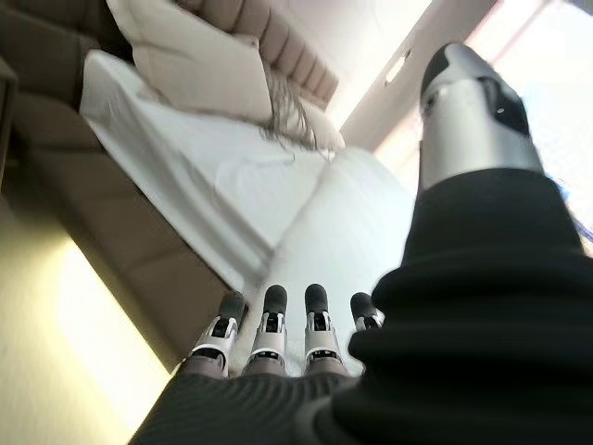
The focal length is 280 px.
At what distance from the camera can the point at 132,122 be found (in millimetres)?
724

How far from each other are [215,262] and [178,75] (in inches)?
22.21

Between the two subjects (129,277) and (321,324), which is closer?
(321,324)

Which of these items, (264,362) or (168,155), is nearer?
(264,362)

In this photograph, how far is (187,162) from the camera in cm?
66.9

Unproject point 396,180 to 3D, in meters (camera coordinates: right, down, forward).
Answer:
(0.463, -0.190, 1.225)

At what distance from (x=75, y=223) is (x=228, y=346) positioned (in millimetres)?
637

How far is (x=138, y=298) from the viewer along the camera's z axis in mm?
526

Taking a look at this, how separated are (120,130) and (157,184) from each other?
19.6cm

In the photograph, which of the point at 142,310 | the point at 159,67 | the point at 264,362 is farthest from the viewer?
the point at 159,67

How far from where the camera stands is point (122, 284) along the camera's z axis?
53.5 centimetres

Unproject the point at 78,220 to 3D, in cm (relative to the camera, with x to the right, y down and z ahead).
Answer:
(-42.6, -0.8, 58.0)

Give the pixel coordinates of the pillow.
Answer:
(199, 60)

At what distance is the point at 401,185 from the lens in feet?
3.948

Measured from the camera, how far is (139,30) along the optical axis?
79.5 cm

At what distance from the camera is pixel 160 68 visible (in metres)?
0.803

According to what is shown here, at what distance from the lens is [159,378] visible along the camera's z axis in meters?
0.510

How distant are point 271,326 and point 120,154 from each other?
31.50 inches
